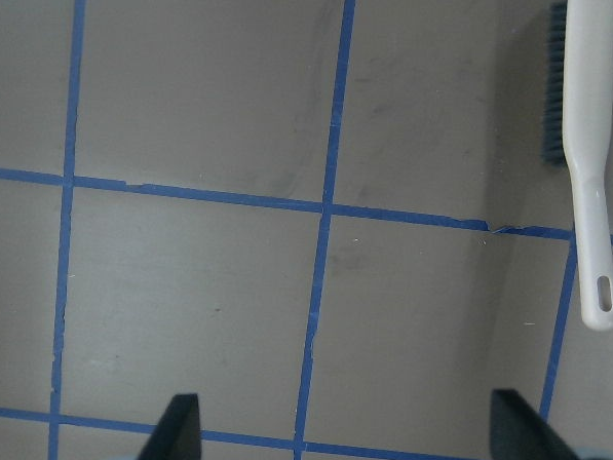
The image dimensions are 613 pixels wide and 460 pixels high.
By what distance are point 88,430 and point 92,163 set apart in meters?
0.27

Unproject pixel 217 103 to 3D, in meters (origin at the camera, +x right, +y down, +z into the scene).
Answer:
(-0.083, -0.118, 0.440)

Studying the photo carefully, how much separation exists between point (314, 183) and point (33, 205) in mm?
269

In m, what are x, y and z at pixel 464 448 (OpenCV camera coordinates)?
(0.159, 0.220, 0.477)

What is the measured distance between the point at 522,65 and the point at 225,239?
31.9 cm

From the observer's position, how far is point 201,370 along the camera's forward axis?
0.47m

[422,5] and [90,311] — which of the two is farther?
[90,311]

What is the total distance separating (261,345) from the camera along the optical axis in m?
0.47

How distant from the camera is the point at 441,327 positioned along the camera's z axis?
1.519 ft

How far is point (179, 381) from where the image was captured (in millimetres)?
473

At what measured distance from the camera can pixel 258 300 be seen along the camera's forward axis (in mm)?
462

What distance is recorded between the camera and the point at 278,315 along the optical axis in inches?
18.27

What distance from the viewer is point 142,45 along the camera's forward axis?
43.4cm

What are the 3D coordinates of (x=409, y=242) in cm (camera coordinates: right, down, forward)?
(9.8, 1.2, 45.3)

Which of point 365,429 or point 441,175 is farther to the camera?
point 365,429

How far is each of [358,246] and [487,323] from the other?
0.15 meters

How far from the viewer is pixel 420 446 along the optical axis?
47.8 centimetres

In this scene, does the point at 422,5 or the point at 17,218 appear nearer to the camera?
the point at 422,5

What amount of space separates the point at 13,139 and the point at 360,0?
34.7 cm

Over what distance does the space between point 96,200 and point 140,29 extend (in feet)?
0.54

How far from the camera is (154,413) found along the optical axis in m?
0.48
